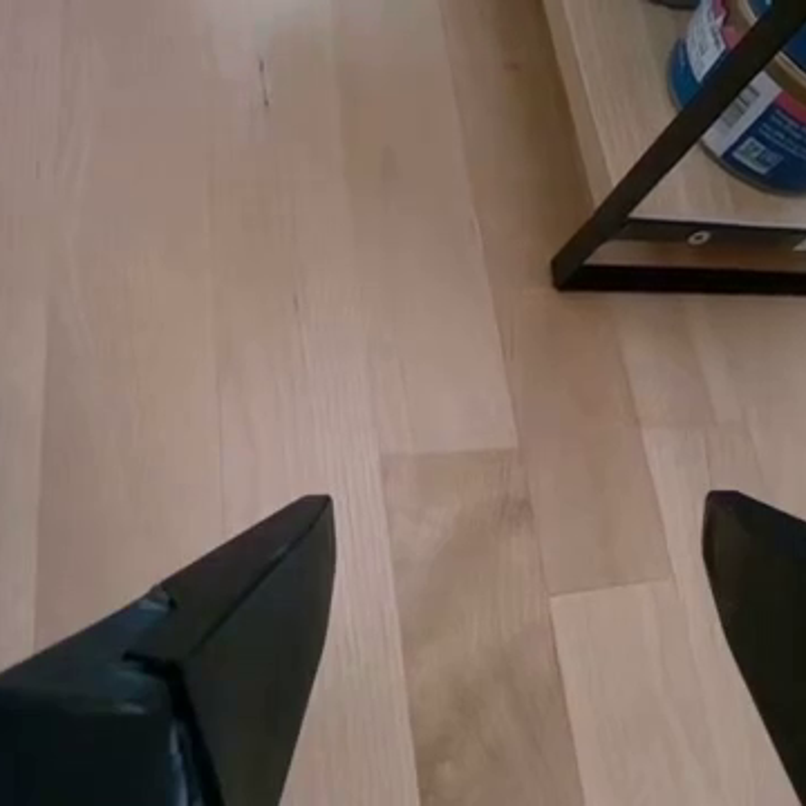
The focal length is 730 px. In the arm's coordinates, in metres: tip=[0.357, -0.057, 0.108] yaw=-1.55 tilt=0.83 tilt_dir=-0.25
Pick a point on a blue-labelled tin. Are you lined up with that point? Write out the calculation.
Blue-labelled tin: pixel (793, 135)
Spot straight below the gripper: (376, 627)
Offset right in the picture ≈ 0.113 m
Offset up in the picture ≈ 0.146 m
Picture right, in the arm's axes = (cos(yaw), sin(yaw)) = (cos(-1.55), sin(-1.55)) = (0.021, -1.000)
Picture up, in the arm's axes = (-sin(yaw), cos(yaw)) = (1.000, 0.021)
Move = offset right × picture right + offset up × picture up = 0.113 × (0.021, -1.000) + 0.146 × (1.000, 0.021) = (0.148, -0.110) m
Goal = tip + move = (0.357, -0.057) + (0.148, -0.110) = (0.505, -0.167) m
Distance to move = √(0.148² + (-0.110)²) = 0.184 m
Lined up (within 0.02 m)? 0.184 ≥ 0.02, so no
